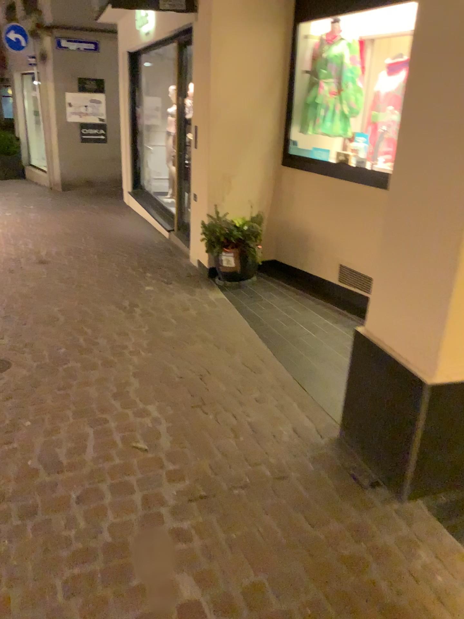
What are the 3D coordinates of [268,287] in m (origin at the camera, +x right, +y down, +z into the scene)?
(0.33, -0.13, 4.52)

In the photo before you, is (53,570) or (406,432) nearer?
(53,570)

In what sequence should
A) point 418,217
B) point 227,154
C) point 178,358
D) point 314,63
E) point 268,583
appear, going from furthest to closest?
point 227,154 > point 314,63 > point 178,358 > point 418,217 > point 268,583

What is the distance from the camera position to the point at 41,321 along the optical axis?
374 cm

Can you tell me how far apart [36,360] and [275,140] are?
2848 millimetres

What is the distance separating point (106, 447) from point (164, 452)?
261mm

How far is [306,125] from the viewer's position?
4.34 meters

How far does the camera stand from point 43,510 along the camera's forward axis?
188 cm

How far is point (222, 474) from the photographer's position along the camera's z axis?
2.09 metres

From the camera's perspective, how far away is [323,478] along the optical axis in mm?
2061

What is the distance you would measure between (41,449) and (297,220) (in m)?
3.14

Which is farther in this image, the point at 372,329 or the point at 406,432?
the point at 372,329

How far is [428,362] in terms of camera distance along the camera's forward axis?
1.77 metres

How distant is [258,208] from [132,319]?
1750 mm

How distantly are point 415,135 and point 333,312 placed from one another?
7.46 ft

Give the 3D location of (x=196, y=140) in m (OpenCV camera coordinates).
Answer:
(-0.31, -1.43, 4.51)

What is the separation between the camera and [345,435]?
2283 mm

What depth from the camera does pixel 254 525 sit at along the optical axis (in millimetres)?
1814

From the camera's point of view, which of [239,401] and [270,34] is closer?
[239,401]

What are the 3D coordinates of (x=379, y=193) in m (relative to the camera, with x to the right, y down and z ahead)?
(1.07, -0.78, 3.68)

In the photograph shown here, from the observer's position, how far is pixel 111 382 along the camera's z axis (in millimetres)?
2859

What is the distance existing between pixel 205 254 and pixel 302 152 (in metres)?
1.23

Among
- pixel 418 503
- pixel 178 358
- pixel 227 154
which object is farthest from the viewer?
pixel 227 154
